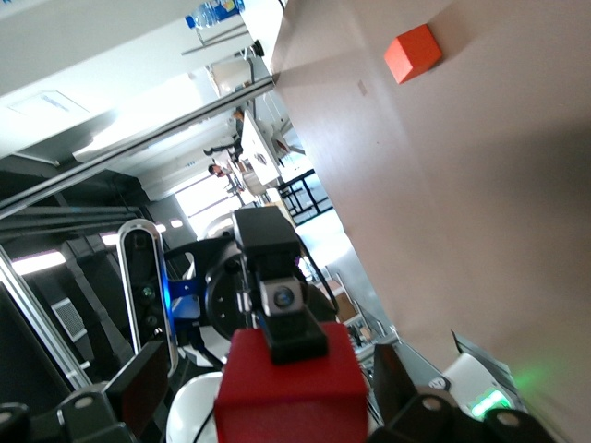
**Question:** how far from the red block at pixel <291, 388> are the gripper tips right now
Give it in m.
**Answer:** 0.028 metres.

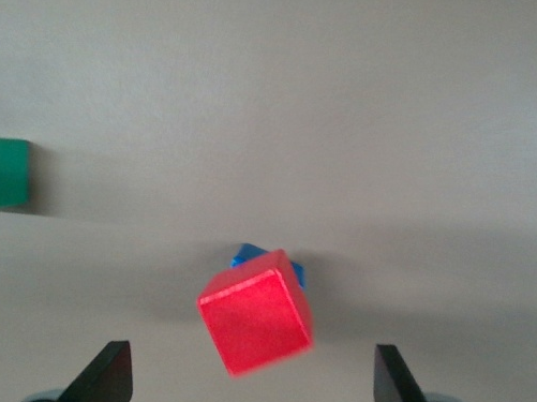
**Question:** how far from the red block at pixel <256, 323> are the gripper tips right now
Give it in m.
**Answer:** 0.050 metres.

